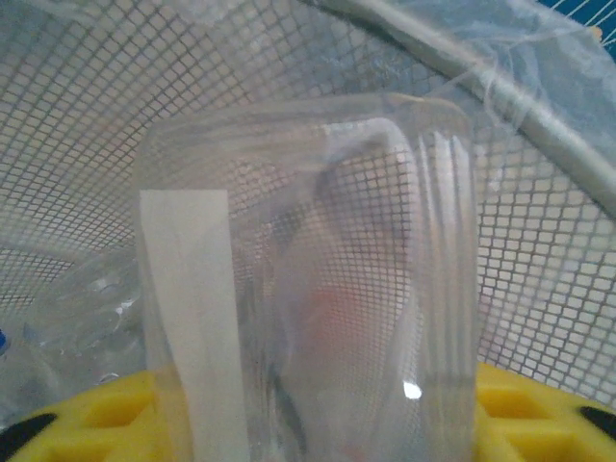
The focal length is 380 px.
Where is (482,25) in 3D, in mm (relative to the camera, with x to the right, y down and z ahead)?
(110, -129, 237)

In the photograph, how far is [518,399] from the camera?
0.070 metres

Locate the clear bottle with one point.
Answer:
[308,289]

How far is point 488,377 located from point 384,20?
22.9cm

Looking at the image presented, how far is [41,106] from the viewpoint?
0.250 meters

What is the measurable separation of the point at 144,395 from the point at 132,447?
0.058 ft

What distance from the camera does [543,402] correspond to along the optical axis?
0.066m

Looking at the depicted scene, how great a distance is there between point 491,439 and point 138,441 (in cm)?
5.3

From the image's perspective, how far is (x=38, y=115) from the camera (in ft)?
0.830

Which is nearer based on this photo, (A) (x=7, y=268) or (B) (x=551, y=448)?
(B) (x=551, y=448)

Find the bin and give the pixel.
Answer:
(539, 241)

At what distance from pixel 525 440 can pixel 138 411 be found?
6.8 centimetres

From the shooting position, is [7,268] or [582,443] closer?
[582,443]

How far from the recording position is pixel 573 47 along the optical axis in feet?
0.831

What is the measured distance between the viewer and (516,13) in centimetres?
23.4

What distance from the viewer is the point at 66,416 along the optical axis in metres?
0.064

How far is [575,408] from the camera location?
63 mm

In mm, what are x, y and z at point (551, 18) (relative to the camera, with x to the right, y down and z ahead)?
(153, -133, 236)

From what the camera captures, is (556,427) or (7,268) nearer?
(556,427)
